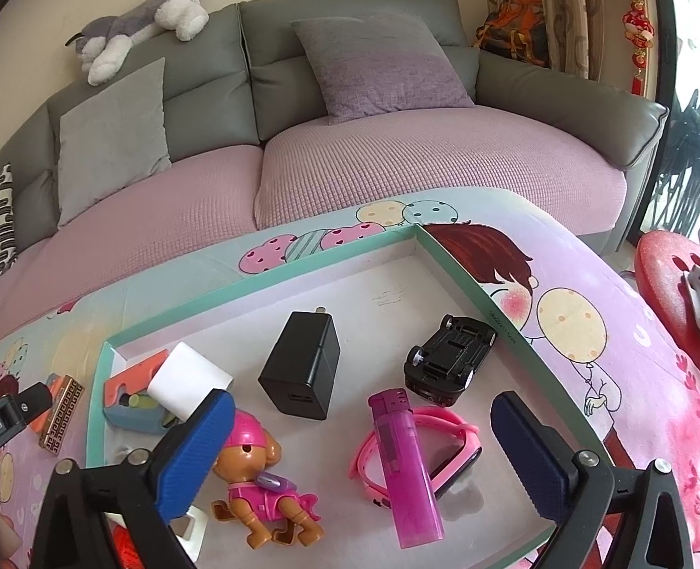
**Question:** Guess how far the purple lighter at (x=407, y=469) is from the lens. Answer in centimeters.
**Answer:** The depth is 11.8 centimeters.

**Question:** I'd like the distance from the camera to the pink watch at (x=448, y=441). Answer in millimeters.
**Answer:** Roughly 146 millimeters from the viewpoint.

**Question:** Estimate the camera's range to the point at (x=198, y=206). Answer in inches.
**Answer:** About 17.8 inches from the camera.

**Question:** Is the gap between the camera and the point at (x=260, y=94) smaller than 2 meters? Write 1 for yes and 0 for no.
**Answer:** 1

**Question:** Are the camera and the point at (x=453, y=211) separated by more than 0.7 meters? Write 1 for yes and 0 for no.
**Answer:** 0

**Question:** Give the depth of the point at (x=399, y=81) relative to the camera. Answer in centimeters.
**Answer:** About 65.3 centimeters.

